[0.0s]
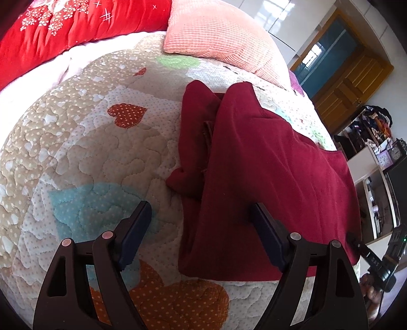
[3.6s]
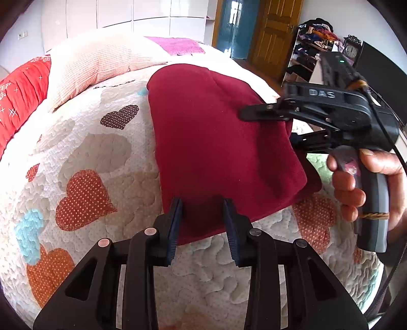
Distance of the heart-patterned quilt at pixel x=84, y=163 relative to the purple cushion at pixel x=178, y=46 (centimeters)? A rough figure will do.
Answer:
66 cm
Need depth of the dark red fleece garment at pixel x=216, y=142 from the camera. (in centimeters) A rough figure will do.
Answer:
15 cm
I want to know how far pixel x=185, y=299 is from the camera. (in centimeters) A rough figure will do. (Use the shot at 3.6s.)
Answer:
11 cm
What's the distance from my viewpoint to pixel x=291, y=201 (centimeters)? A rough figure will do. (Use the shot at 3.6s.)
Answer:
16 cm
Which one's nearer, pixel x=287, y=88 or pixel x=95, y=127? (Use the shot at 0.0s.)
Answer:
pixel x=95, y=127
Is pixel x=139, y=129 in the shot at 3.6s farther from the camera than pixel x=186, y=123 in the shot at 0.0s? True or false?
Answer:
true
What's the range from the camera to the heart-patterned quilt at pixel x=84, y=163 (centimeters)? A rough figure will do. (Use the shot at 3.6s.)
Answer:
19 cm
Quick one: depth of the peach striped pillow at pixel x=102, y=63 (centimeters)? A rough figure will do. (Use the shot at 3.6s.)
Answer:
30 cm
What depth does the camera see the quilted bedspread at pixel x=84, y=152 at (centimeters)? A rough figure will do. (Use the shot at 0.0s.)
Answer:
12 cm
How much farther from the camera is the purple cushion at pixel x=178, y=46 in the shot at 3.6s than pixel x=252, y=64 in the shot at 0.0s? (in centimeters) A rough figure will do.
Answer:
21 cm
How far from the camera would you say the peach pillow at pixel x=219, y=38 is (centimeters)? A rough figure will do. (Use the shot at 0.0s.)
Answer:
25 cm
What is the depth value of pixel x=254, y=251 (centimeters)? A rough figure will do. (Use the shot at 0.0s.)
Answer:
11 cm
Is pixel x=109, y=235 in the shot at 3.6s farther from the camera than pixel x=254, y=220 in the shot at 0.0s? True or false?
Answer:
true
